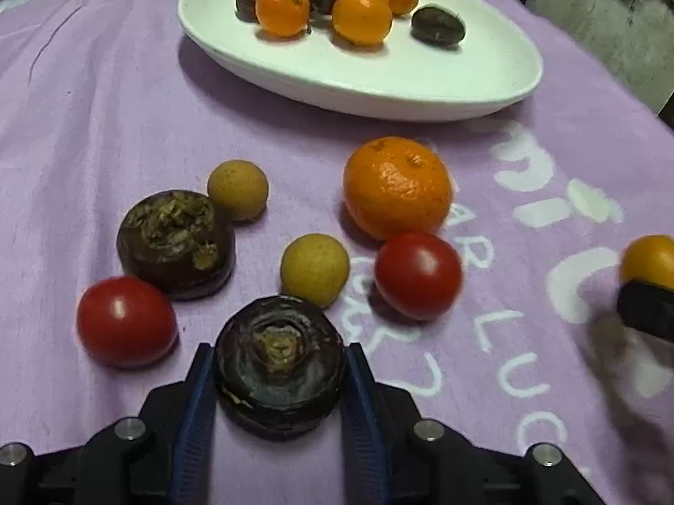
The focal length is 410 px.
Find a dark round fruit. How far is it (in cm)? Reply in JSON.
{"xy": [279, 354], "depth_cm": 10.7}
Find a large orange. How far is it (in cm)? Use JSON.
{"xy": [396, 181], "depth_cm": 14.1}
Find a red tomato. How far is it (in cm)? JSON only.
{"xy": [126, 321], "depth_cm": 11.4}
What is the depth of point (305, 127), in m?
0.20
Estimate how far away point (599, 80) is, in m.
0.27
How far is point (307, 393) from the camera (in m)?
0.10
